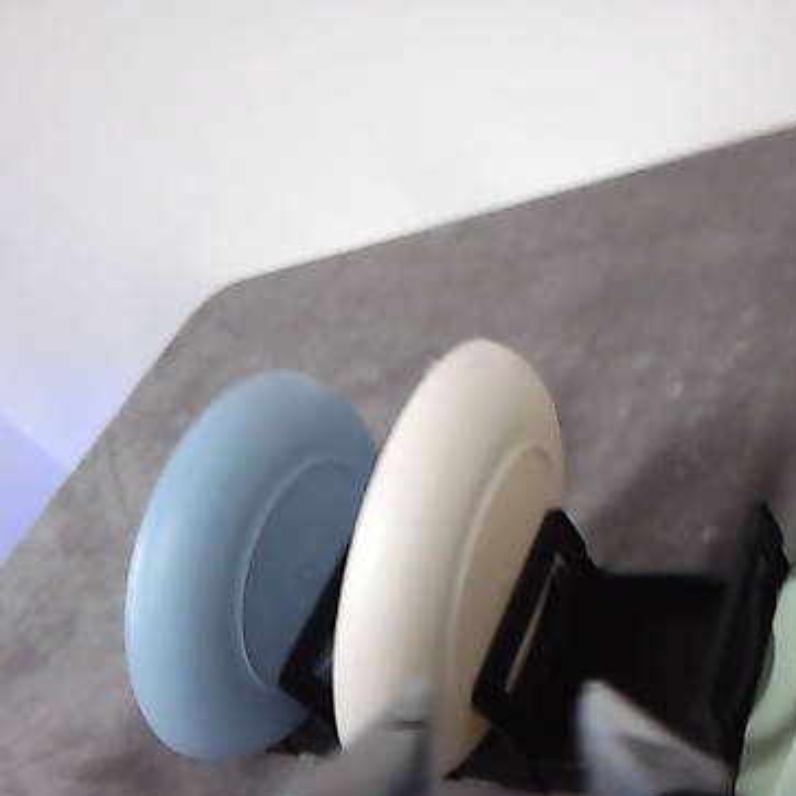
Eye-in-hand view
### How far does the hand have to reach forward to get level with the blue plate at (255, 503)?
The blue plate at (255, 503): 332 millimeters.

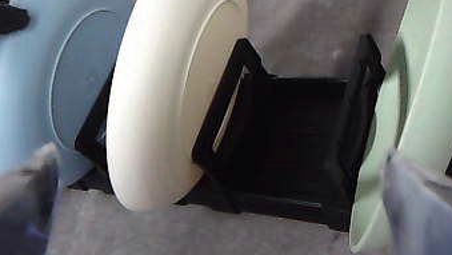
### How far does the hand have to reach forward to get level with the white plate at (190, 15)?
The white plate at (190, 15): 232 millimeters.

